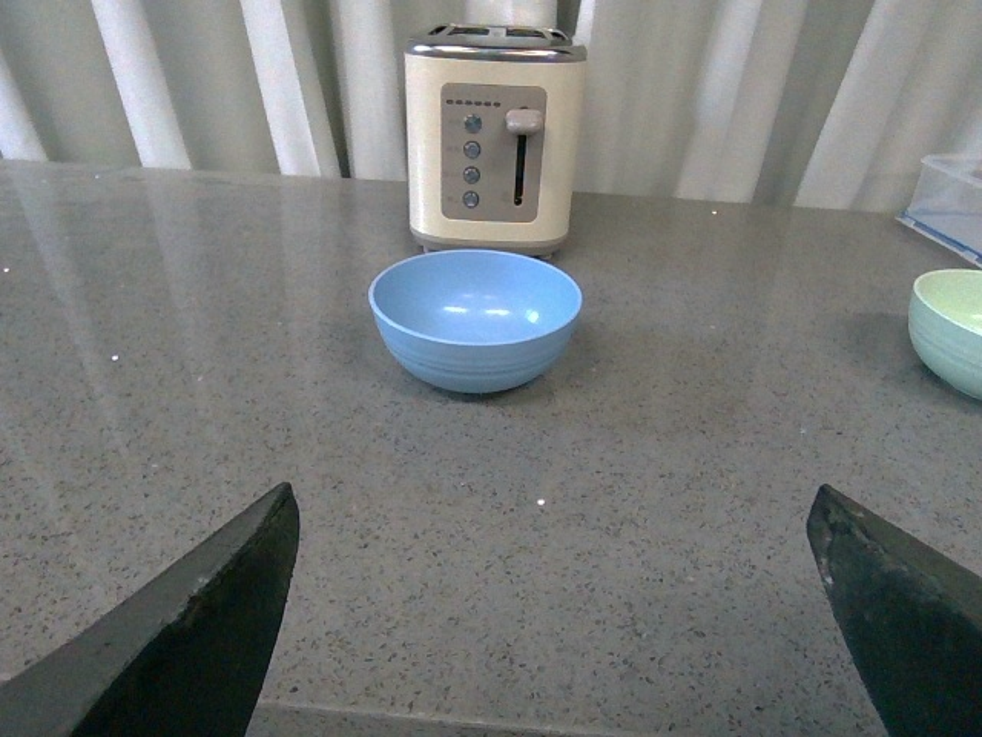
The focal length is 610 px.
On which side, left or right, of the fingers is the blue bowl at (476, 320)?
Hmm, left.
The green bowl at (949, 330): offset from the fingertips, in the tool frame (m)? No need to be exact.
It's 0.28m to the right, 0.09m down and 0.27m forward in the gripper's frame.
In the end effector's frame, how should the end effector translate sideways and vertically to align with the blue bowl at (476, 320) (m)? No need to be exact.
The sideways and vertical offset from the gripper's axis to the blue bowl at (476, 320) is 0.02m to the left and 0.12m down.
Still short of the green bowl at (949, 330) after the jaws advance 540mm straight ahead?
No
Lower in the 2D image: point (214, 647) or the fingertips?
Point (214, 647) is lower in the 2D image.
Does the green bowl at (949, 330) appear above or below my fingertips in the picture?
In the picture, the green bowl at (949, 330) is above the fingertips.
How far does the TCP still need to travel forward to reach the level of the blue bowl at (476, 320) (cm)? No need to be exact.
Approx. 33cm.
